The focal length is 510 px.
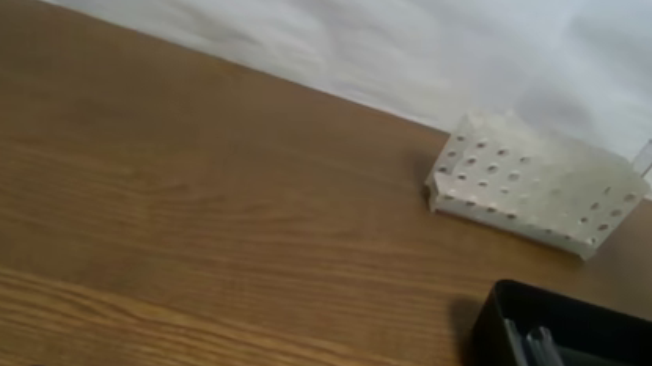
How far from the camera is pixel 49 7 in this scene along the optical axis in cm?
56.0

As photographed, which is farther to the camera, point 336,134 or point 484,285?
point 336,134

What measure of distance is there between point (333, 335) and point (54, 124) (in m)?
0.274

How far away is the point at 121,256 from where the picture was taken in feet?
1.031

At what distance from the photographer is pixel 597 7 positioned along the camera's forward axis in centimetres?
57.7

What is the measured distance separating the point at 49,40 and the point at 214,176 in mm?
244

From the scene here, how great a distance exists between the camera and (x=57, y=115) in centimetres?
40.7

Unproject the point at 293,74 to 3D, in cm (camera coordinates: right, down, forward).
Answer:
(-4.1, -13.1, 62.4)

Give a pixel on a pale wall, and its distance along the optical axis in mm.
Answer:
[358,7], 579 mm

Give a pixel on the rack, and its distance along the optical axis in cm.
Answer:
[536,189], 48.1 cm

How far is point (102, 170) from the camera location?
1.225 ft

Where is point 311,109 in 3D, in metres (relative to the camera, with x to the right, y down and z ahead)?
(-0.016, -0.082, 0.578)

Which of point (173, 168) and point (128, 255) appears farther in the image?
point (173, 168)

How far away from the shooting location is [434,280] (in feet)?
1.336

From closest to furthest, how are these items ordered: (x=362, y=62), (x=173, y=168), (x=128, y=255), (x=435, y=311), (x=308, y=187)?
1. (x=128, y=255)
2. (x=435, y=311)
3. (x=173, y=168)
4. (x=308, y=187)
5. (x=362, y=62)

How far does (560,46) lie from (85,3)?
1.783 ft

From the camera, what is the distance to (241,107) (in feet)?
1.723

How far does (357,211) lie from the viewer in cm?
44.9

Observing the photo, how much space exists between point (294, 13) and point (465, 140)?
0.828 feet
